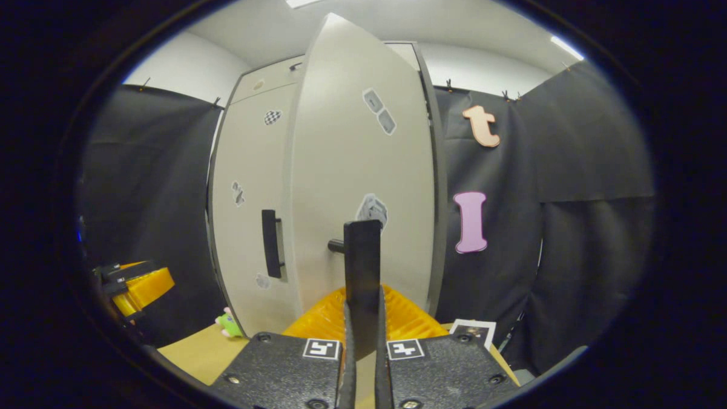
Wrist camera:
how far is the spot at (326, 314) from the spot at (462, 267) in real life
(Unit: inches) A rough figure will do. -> about 35 inches
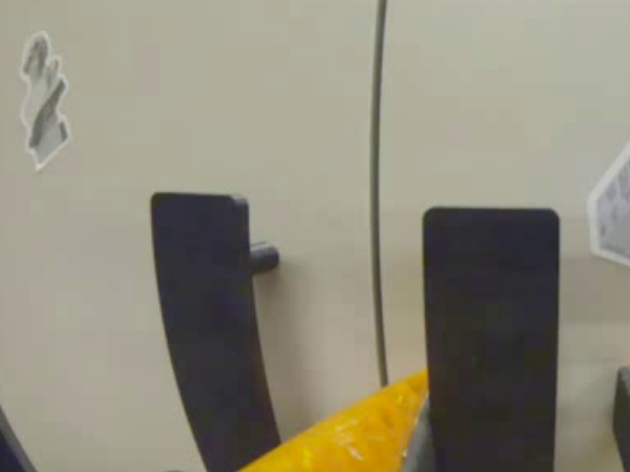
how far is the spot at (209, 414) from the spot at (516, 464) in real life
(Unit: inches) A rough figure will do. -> about 3 inches
